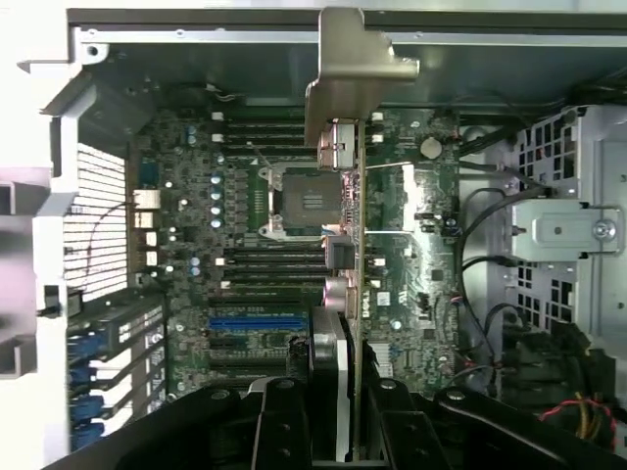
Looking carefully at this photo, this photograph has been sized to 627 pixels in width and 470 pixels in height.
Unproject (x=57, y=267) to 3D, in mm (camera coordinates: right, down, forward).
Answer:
(-147, 16, 220)

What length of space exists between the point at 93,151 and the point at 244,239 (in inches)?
5.76

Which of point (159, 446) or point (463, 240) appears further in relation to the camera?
point (463, 240)

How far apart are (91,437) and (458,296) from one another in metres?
0.319

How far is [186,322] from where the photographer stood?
373 millimetres

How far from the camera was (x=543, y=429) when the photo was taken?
3.37 inches

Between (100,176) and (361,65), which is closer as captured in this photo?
(361,65)

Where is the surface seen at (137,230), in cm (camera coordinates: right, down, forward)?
(-15.9, -0.8, 34.8)

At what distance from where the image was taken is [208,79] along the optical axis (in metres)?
0.300

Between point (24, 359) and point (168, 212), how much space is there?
0.617 feet

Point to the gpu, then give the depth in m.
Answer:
(344, 255), 0.140 m

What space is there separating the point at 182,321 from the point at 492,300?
12.19 inches

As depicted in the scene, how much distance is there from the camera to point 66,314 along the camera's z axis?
22.2 cm

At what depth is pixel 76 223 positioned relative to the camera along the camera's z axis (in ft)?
0.817

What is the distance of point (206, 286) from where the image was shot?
1.219 ft

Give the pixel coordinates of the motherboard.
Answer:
(245, 196)

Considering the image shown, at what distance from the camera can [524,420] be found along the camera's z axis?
0.089m

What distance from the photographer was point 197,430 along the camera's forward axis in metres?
0.088

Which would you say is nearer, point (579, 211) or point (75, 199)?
point (75, 199)
